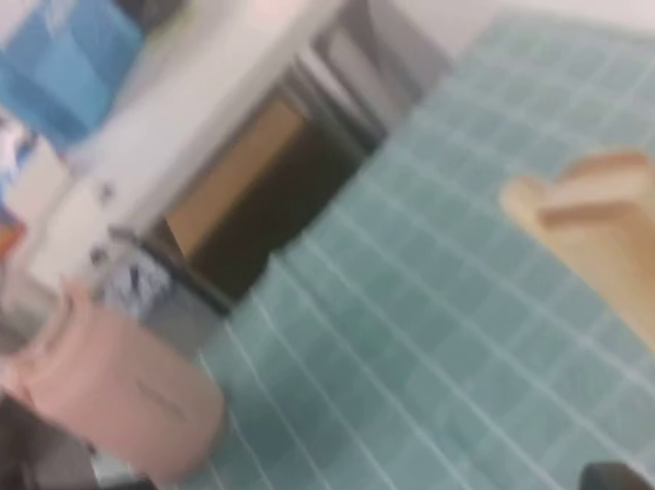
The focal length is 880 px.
the pink cylinder distance to camera: 751 mm.
physical length of the pink cylinder: 182 mm.
width across the pink cylinder: 110 mm.
